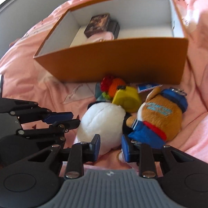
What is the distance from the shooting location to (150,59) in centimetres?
18.2

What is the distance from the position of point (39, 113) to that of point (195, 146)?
0.23 metres

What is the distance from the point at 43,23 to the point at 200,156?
745 millimetres

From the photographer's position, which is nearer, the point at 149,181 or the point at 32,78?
the point at 149,181

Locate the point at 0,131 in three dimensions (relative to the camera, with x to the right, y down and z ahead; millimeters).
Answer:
(-122, 31, 114)

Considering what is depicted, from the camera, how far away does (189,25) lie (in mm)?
252

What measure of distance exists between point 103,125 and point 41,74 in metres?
0.26

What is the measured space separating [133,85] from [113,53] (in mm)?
84

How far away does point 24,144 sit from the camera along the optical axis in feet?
0.38

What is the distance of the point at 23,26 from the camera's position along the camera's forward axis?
1069 mm

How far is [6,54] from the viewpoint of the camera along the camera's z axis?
1.044ft

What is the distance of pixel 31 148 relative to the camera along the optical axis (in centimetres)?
11.5

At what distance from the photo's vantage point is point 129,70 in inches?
8.70

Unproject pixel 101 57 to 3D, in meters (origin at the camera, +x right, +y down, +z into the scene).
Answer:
(-0.005, -0.077, 0.205)

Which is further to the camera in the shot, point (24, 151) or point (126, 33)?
point (126, 33)

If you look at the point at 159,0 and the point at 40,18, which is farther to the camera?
the point at 40,18

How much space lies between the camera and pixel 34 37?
366 millimetres
